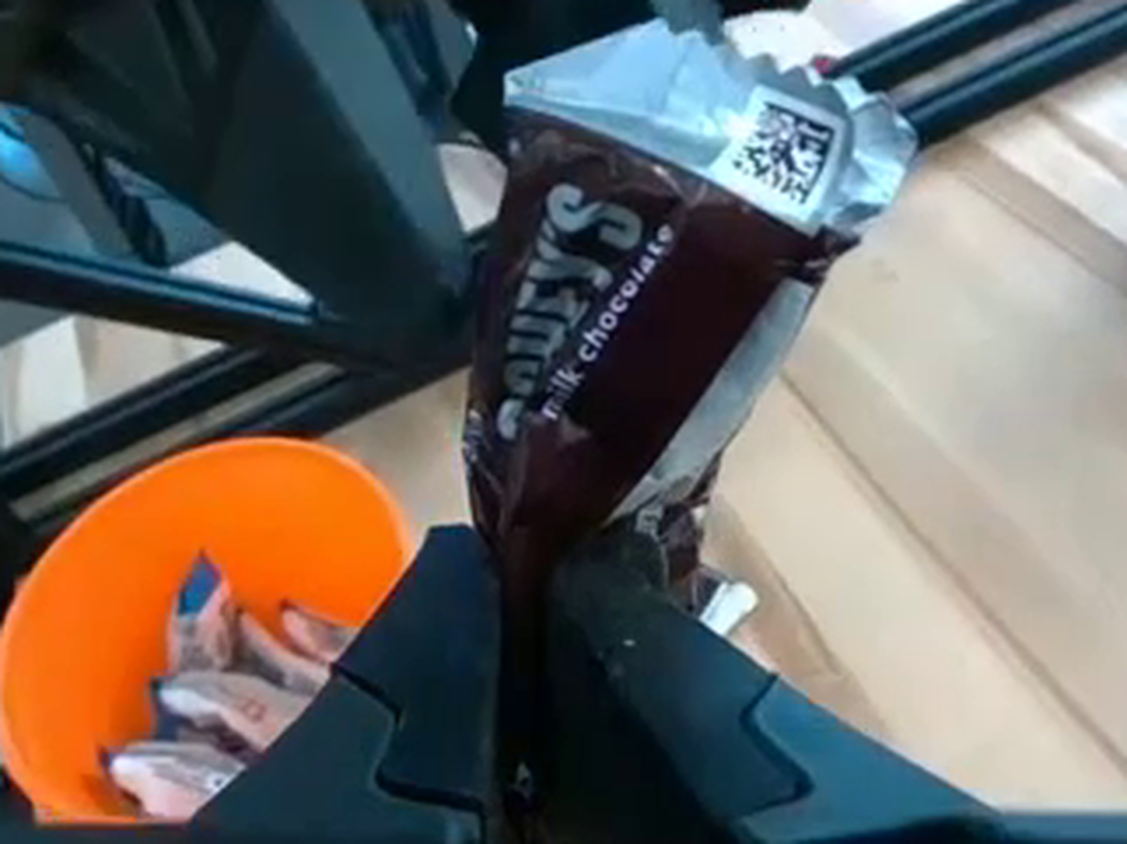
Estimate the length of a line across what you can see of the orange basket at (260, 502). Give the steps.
Actual size ≈ 14.6 cm
Edge pixels: (1, 759), (348, 459)
Apparent size = √((348 − 1)² + (759 − 459)²) = 459 px
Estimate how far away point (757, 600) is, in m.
0.448
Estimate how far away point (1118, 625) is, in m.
0.401
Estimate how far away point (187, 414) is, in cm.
60.8
